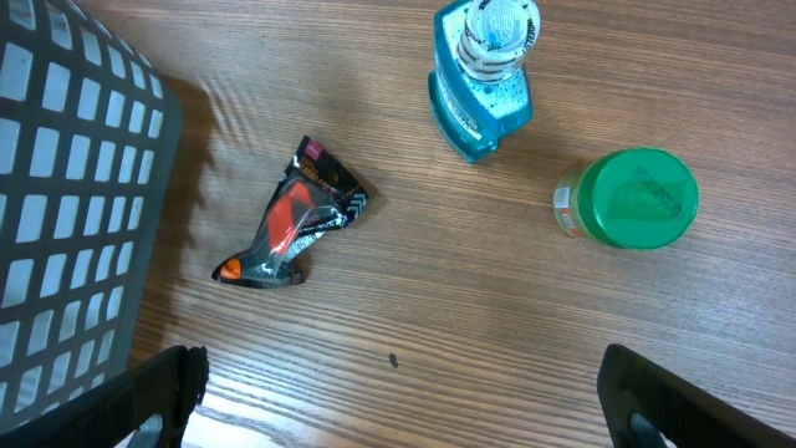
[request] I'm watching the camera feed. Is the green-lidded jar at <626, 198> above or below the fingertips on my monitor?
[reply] above
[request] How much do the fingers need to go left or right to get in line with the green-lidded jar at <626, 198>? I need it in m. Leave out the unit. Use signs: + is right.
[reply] 0.14
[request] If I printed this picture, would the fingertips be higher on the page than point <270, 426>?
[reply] yes
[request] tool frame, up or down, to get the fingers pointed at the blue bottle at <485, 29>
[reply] up
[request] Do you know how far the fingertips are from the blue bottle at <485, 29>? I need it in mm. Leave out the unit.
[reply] 140
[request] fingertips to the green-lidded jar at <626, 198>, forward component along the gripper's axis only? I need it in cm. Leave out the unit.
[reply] 16
